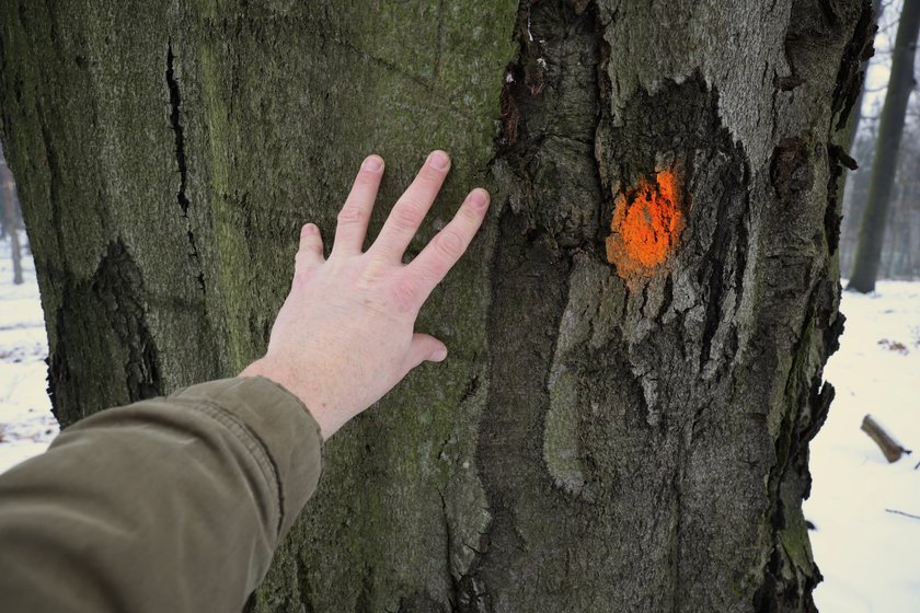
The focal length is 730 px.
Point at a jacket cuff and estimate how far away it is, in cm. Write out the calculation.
Pixel: (272, 435)
Opposite edges: (230, 379), (314, 490)
Span in pixels = sqrt((314 - 230)^2 + (490 - 379)^2) = 139 px
Actual span ≈ 11.5 cm
Depth = focal length * actual span / span in pixels = 730 * 11.5 / 139 = 60.4 cm
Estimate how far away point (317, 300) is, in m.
0.72
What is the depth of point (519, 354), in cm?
74.7
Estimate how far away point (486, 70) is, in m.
0.68
